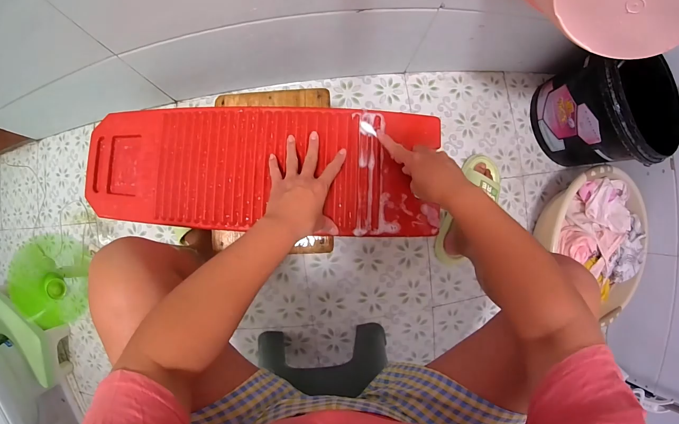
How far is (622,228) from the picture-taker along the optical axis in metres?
0.60

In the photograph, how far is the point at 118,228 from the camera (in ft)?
2.46

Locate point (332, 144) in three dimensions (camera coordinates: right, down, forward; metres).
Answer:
(-0.011, -0.102, 0.484)

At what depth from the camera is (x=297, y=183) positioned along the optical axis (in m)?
0.42

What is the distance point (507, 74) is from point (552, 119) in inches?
8.06

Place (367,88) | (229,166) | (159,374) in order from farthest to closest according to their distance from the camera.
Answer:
(367,88)
(229,166)
(159,374)

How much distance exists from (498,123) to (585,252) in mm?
418

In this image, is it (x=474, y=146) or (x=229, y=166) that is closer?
(x=229, y=166)

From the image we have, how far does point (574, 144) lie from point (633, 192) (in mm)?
266

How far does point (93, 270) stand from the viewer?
0.28m

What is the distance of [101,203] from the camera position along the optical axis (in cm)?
48.0

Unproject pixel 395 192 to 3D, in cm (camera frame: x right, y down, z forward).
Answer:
(8.7, -2.9, 49.6)

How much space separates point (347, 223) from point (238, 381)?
277 mm

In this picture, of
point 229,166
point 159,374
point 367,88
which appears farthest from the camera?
point 367,88

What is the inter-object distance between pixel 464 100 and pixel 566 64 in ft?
1.00

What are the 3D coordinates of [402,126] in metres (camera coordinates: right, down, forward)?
(0.100, -0.133, 0.491)

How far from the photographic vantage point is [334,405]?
0.35 m

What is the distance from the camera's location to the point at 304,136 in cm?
48.0

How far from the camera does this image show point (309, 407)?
35.2cm

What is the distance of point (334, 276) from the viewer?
771mm

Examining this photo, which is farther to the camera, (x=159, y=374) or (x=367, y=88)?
(x=367, y=88)

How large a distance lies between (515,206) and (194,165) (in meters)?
0.79
